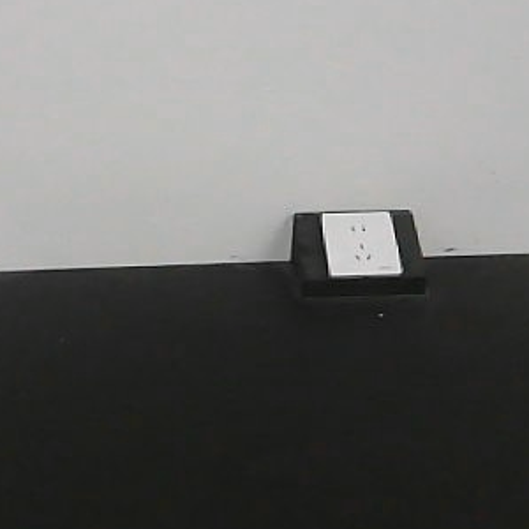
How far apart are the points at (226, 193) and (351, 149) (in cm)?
15.9
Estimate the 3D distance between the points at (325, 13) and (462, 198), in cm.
29.6
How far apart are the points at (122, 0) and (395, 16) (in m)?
0.305
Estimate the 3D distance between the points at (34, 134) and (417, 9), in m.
0.456
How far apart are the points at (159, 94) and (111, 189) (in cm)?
13.0
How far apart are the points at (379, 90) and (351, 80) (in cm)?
3.7
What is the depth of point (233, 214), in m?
1.061
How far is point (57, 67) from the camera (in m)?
0.966
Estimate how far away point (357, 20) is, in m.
0.968
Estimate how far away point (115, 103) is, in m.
0.990
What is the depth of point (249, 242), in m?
1.081
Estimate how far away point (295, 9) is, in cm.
96.0
